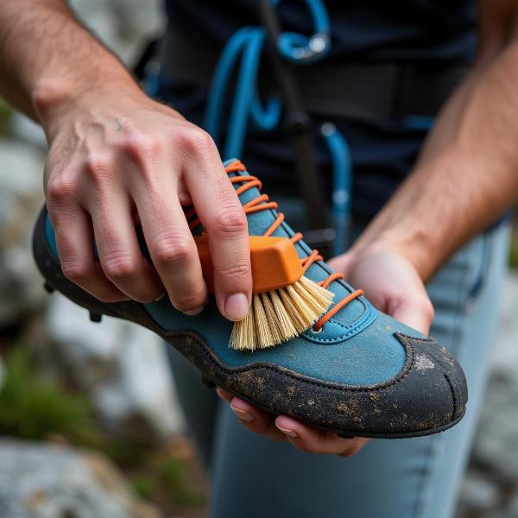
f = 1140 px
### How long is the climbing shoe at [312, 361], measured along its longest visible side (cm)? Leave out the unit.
25.8

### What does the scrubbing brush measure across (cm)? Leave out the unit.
5.2

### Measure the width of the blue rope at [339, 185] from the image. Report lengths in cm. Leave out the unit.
1.4

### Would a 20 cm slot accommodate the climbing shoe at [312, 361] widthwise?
Yes.

